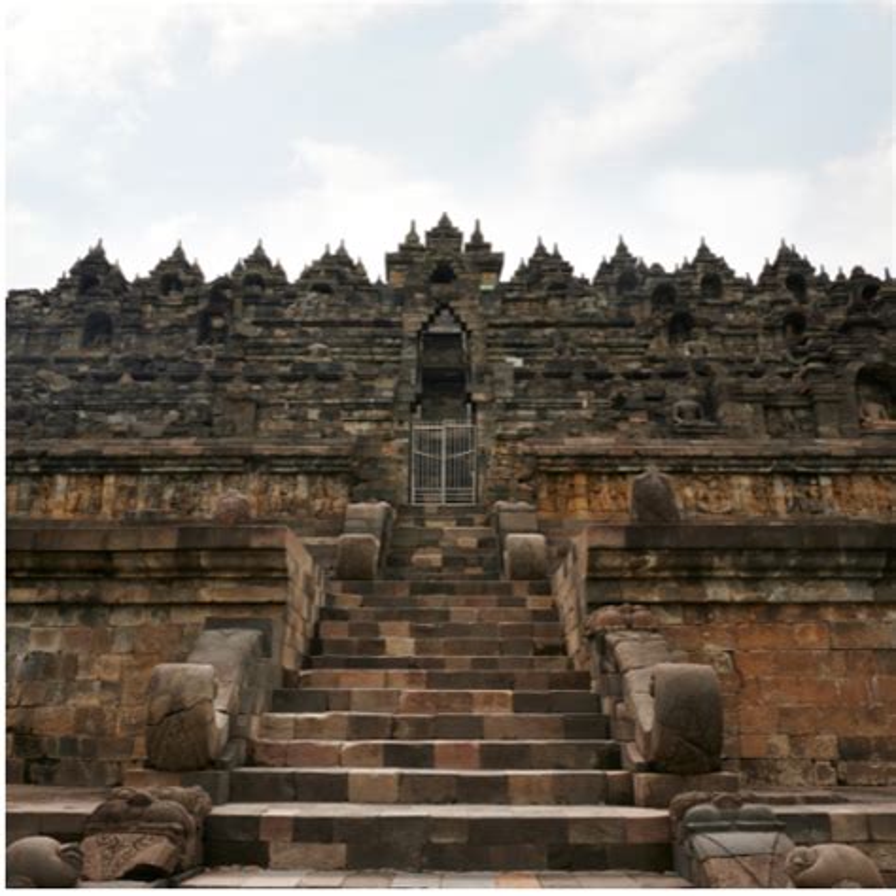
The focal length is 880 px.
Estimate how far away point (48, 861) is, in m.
4.199
